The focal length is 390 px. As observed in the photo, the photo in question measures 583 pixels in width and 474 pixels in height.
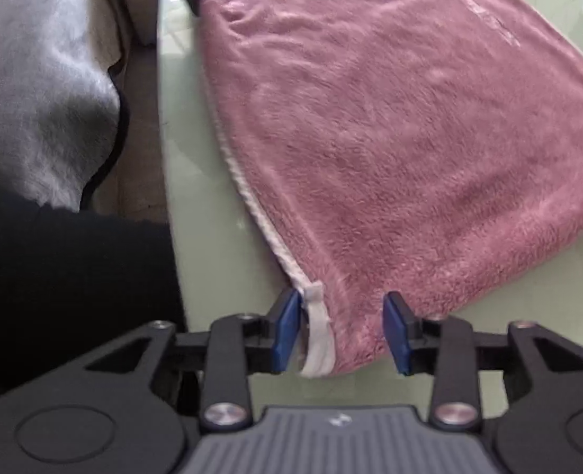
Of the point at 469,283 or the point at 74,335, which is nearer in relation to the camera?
the point at 469,283

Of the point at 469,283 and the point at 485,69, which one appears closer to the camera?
the point at 469,283

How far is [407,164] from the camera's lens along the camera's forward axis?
0.716 feet

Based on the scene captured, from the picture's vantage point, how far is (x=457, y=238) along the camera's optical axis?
0.193 meters

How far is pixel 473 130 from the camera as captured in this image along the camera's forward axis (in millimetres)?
228

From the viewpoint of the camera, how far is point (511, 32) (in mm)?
282

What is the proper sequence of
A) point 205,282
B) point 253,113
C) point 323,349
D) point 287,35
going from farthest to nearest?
1. point 287,35
2. point 253,113
3. point 205,282
4. point 323,349

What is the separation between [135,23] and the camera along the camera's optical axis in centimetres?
91.1

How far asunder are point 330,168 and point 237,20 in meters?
0.175

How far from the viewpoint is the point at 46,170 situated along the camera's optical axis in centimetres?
43.6

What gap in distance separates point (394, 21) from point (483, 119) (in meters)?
0.124

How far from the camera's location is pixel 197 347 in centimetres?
9.1

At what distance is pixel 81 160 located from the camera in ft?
1.689

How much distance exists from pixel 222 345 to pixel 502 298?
0.161 m

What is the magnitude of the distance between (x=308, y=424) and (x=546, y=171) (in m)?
0.229

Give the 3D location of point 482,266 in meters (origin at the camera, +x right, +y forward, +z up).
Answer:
(0.095, 0.181, -0.016)

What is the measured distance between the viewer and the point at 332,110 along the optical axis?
242 millimetres

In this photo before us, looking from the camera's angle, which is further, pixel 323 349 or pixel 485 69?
pixel 485 69

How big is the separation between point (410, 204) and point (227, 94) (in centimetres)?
14.2

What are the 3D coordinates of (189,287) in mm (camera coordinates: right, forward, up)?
(-53, 200, -26)

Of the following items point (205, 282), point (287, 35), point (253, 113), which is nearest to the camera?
point (205, 282)

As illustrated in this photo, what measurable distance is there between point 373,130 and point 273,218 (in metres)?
0.085

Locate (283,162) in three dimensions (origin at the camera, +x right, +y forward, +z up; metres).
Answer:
(-0.005, 0.225, 0.043)
